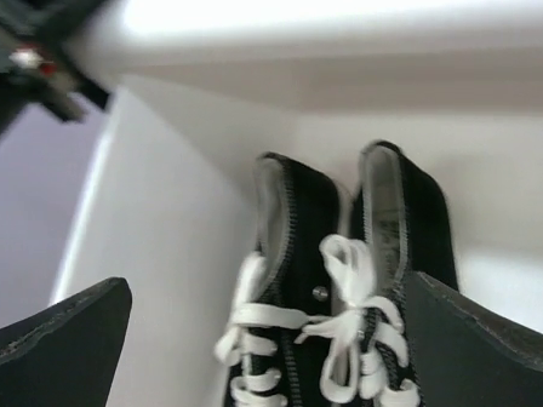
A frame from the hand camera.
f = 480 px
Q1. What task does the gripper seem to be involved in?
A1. It seems to be picking up or placing a pair of shoes in a white compartment.

Q2. Would you say the point at [153, 148] lies more than 20 cm from where the camera is? (yes/no)
A2. Yes

Q3. Along the viewing direction, how far away is the black shoes at [292, 378], in cm?
A3. 28 cm.

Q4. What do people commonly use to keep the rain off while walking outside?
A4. An umbrella

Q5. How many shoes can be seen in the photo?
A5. There are two shoes in the photo.

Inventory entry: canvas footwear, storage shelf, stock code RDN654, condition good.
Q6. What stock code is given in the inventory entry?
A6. The stock code is RDN654.

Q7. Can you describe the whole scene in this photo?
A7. A pair of black high-top shoes with white laces sits inside a white box-like space or shelf. Two dark gripper fingers reach in from the left and right edges. A blurry dark object is in the upper left corner, near a greyish-purple area.

